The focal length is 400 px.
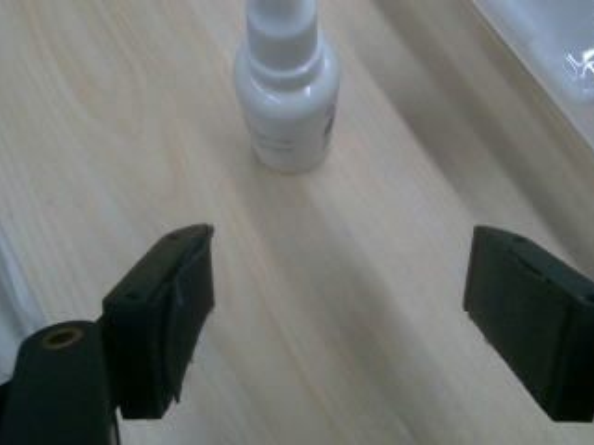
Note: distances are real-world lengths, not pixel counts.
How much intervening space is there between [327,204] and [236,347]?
0.063 m

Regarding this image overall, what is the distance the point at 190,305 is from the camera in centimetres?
8.2

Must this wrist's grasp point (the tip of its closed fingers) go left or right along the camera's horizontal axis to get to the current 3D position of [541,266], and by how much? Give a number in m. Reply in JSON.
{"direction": "right", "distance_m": 0.037}

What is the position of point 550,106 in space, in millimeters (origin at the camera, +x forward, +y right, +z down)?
(163, 104, -48)

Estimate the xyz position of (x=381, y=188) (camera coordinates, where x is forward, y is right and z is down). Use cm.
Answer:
(15.7, 3.3, -1.3)

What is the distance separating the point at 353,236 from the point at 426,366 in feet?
0.176

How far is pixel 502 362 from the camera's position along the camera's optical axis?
14.5 centimetres

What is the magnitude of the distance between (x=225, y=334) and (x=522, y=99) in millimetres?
151

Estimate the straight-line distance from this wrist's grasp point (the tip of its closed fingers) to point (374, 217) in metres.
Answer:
0.048

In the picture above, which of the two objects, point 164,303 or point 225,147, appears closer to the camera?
point 164,303

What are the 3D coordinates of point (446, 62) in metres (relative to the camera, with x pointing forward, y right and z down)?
(0.167, 0.062, -0.067)

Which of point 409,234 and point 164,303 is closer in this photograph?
point 164,303

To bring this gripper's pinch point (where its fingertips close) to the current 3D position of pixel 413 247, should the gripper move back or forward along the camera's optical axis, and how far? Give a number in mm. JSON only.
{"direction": "forward", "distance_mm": 40}

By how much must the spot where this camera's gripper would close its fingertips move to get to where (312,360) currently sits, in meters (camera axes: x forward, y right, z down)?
(0.033, -0.004, 0.041)

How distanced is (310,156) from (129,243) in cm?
7.7

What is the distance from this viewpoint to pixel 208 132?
162 millimetres

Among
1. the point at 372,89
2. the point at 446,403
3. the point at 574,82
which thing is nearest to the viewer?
the point at 574,82

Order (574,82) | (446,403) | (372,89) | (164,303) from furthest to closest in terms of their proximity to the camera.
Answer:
(372,89), (446,403), (574,82), (164,303)

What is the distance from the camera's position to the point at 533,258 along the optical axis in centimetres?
8.1

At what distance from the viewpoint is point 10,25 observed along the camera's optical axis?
0.563 feet

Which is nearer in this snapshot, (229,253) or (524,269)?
(524,269)

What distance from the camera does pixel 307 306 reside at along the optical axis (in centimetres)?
14.9

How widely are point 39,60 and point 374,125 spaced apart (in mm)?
142

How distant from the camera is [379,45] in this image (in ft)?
0.552

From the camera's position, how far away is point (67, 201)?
157 mm

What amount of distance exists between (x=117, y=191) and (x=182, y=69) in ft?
0.187

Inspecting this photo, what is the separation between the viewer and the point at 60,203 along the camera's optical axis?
0.157 metres
